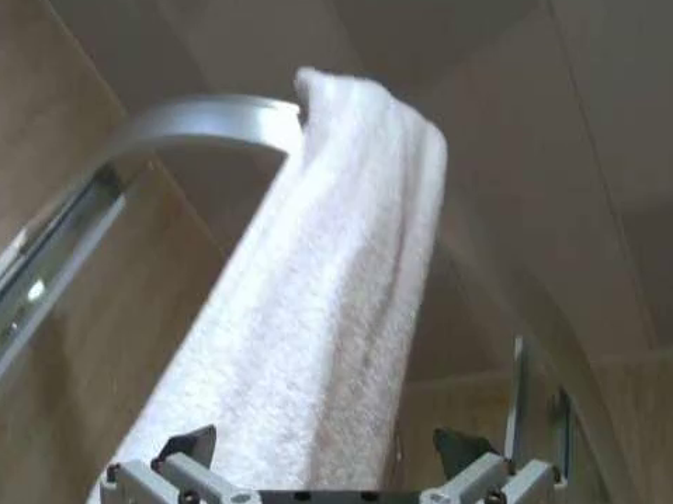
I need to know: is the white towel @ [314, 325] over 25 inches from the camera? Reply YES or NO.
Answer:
NO
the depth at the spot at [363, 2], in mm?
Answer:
787 millimetres
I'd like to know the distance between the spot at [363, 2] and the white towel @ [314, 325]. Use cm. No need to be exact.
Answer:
61 centimetres
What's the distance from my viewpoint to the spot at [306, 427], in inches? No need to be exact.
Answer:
10 inches
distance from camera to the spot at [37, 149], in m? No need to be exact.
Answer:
0.95 metres
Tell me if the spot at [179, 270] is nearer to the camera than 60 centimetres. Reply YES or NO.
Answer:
NO
